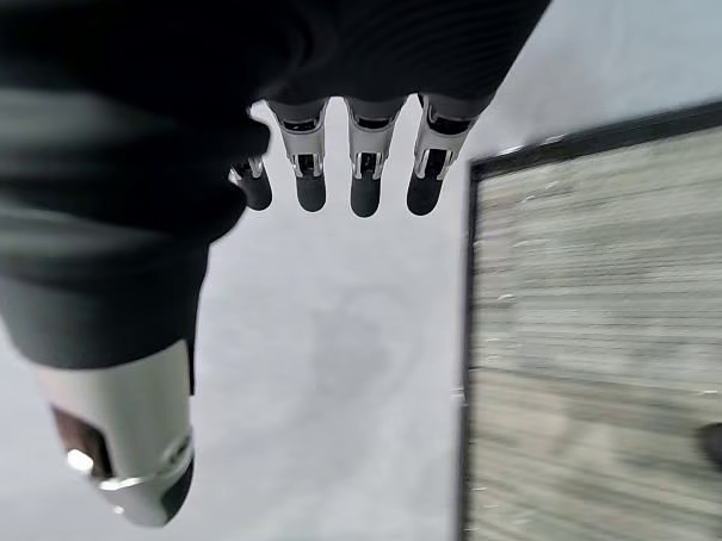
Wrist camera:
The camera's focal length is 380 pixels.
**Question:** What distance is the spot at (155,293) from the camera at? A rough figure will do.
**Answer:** around 6cm

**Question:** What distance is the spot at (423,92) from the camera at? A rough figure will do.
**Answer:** around 10cm

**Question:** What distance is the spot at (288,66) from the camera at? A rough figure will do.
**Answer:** around 7cm

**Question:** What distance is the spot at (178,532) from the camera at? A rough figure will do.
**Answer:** around 29cm

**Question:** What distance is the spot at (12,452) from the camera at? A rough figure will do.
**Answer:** around 22cm

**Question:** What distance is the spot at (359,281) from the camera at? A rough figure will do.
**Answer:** around 48cm

